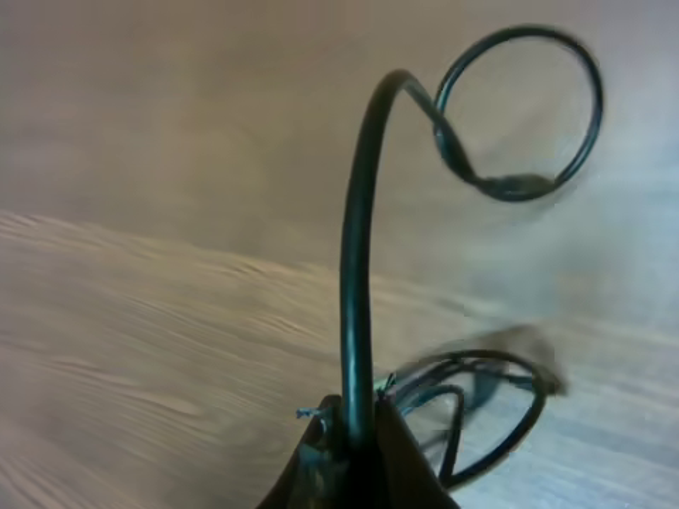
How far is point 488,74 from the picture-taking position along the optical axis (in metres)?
0.333

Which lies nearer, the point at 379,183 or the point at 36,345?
the point at 379,183

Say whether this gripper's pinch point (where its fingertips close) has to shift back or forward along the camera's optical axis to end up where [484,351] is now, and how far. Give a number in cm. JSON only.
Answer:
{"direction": "forward", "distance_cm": 23.8}

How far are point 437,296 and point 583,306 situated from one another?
10.3 centimetres

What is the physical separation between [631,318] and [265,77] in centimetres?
36.9

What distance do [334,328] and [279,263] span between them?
3.19 inches

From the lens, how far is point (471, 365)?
1.106 feet

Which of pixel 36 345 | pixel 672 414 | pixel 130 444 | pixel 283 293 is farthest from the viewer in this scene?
pixel 36 345

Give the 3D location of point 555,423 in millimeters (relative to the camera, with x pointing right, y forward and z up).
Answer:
(150, 308, -117)

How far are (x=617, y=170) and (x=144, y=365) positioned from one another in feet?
1.617

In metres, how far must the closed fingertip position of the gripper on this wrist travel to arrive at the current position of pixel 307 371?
0.326

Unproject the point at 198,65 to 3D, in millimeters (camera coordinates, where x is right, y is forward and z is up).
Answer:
(-145, 485, 197)

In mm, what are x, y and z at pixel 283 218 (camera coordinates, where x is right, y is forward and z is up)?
(-50, 427, 33)

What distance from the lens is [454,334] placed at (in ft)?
1.130

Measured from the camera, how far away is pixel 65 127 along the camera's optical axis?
0.603m

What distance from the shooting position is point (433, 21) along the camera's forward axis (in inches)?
13.98

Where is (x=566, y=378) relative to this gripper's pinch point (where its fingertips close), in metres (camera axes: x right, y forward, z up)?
(0.150, 0.209, -0.051)

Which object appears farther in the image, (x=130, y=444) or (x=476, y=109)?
(x=130, y=444)

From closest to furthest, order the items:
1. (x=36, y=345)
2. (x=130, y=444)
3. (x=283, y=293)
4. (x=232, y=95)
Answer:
(x=283, y=293), (x=232, y=95), (x=130, y=444), (x=36, y=345)

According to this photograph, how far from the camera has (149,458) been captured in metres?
0.516

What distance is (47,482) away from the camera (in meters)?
0.612

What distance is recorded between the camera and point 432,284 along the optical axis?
0.353 meters

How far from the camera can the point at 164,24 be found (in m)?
0.512

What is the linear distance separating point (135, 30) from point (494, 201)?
0.461 meters

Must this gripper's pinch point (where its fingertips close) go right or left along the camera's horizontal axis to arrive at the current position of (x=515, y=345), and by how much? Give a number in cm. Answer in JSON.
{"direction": "right", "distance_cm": 12.0}

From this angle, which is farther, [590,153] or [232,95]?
[232,95]

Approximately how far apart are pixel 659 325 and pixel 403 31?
28.7 cm
